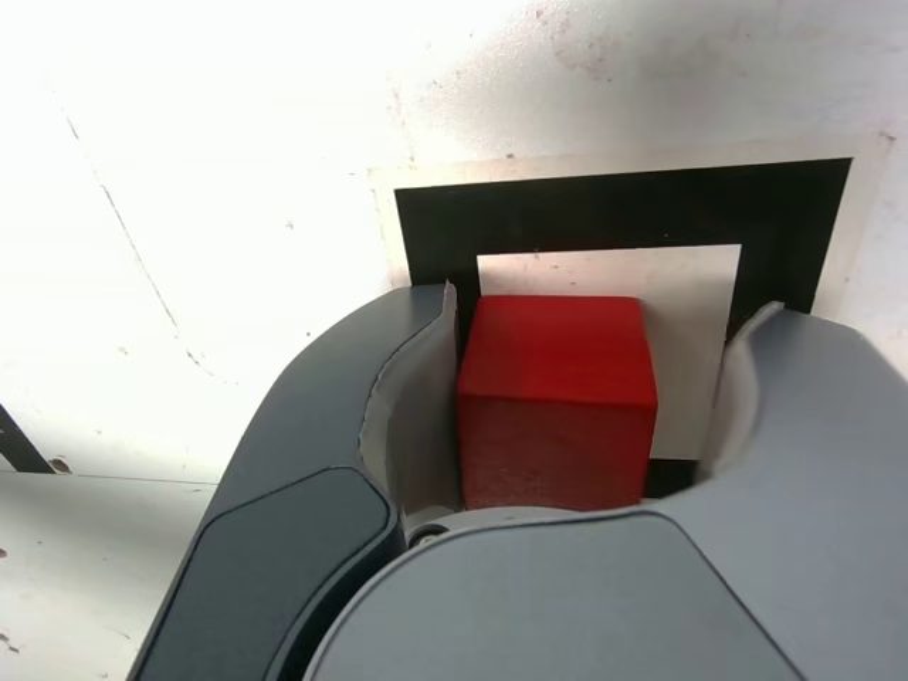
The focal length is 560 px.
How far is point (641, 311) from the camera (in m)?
0.139
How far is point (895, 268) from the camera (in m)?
0.123
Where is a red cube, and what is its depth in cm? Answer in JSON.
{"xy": [556, 383], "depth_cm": 11.3}
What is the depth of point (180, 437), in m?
0.200
